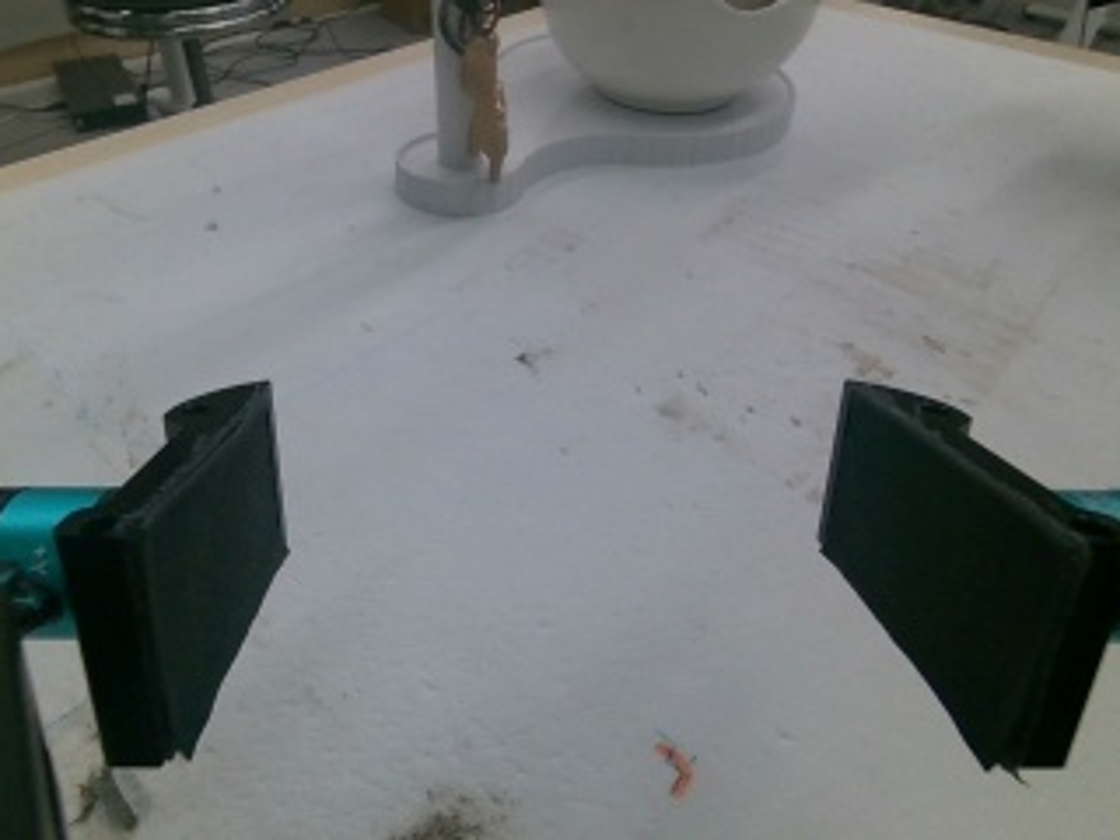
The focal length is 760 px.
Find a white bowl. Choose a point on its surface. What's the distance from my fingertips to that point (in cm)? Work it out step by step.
Where the fingertips would meet: pixel (551, 470), depth ≈ 11.4 cm
White bowl: pixel (670, 54), depth ≈ 34.1 cm
Ahead = object depth − fingertip depth = 34.1 − 11.4 = 22.7 cm
Right of the fingertips ≈ 7.3 cm
Down from the fingertips ≈ -17.2 cm
Distance = √(ahead² + right² + down²) = √(22.7² + 7.3² + (-17.2)²) = 29.4 cm
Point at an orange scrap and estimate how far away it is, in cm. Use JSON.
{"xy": [680, 761], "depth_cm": 15.9}
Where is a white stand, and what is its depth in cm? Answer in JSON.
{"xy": [572, 127], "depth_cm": 36.7}
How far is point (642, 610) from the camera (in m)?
0.186
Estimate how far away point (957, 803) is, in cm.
15.4
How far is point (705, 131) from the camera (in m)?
0.367
